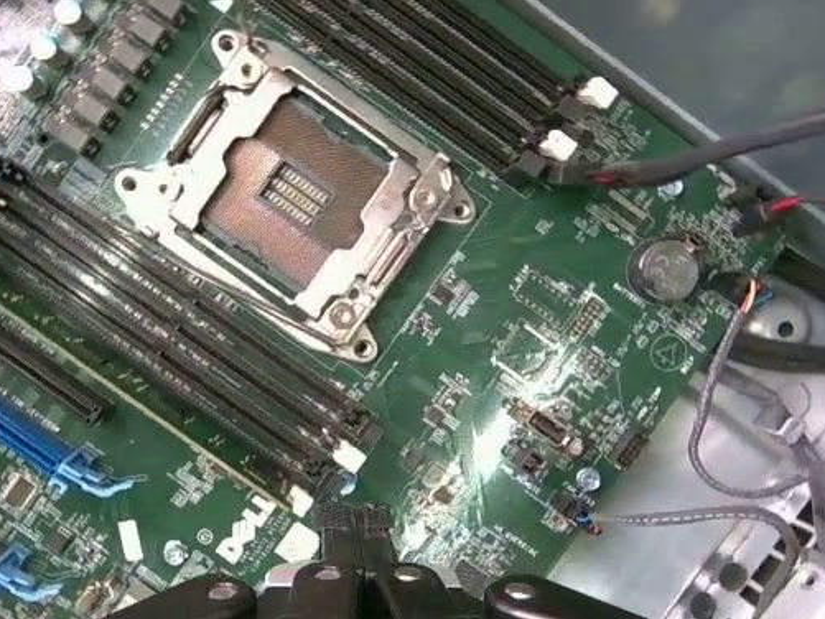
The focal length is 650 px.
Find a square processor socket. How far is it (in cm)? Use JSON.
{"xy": [293, 196], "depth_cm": 21.4}
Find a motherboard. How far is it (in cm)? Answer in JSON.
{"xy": [180, 265], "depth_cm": 21.4}
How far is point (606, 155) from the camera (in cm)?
21.5
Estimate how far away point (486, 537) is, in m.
0.219
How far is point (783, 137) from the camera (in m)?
0.142
